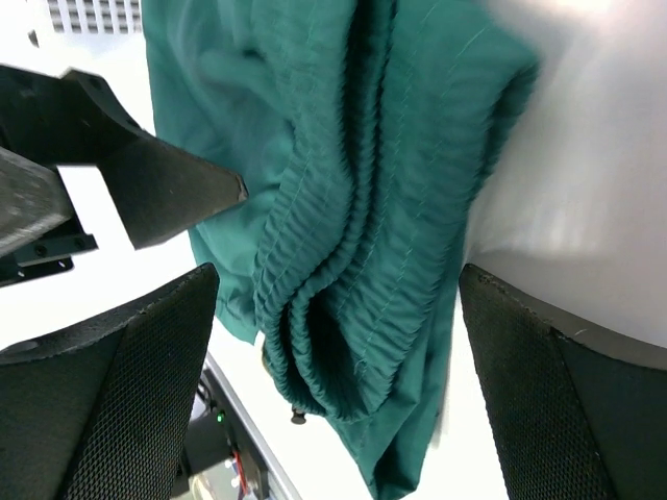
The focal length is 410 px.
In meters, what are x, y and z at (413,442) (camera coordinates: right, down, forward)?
(0.032, 0.094, 0.190)

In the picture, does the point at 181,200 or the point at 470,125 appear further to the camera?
the point at 181,200

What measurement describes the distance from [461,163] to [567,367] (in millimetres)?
67

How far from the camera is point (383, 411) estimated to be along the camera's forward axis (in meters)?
0.190

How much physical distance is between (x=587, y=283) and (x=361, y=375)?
104 mm

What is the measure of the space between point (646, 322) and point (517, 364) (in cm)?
4.5

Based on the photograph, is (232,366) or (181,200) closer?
(181,200)

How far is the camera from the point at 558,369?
3.32 inches

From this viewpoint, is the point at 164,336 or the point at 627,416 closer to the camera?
the point at 627,416

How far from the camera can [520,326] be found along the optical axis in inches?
4.12

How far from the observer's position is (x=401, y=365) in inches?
6.82

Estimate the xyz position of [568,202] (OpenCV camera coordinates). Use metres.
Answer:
(0.071, -0.013, 0.128)

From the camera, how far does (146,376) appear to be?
98mm

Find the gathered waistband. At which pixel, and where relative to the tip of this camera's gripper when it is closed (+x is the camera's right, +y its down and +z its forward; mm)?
(386, 219), offset (17, -26, 7)

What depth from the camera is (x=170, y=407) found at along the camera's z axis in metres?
0.111

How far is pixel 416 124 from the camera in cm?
13.4

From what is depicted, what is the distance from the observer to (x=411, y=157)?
0.455 feet

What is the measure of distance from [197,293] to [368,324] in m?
0.072
